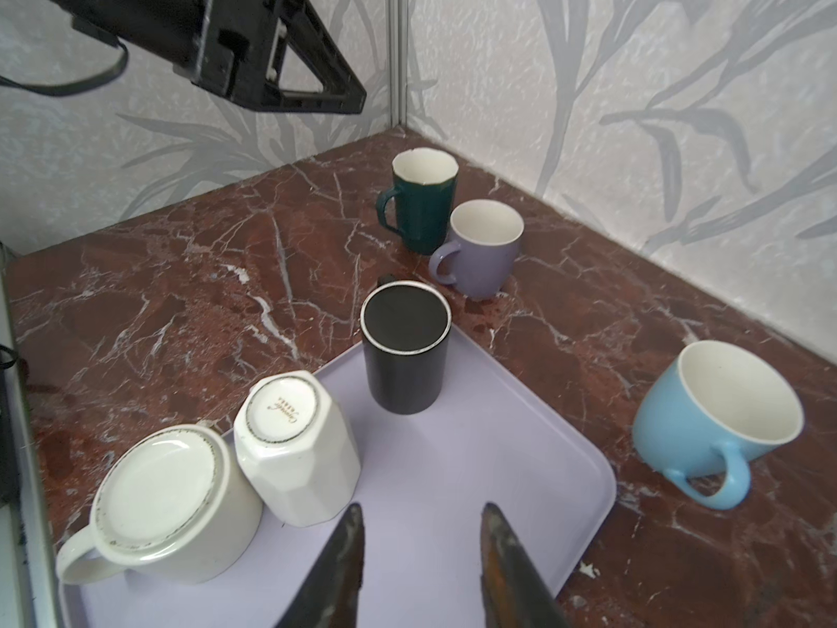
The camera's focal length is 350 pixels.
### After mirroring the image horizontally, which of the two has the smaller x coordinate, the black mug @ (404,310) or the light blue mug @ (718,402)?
The light blue mug

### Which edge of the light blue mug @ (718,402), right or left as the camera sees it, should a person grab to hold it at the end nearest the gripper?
Left

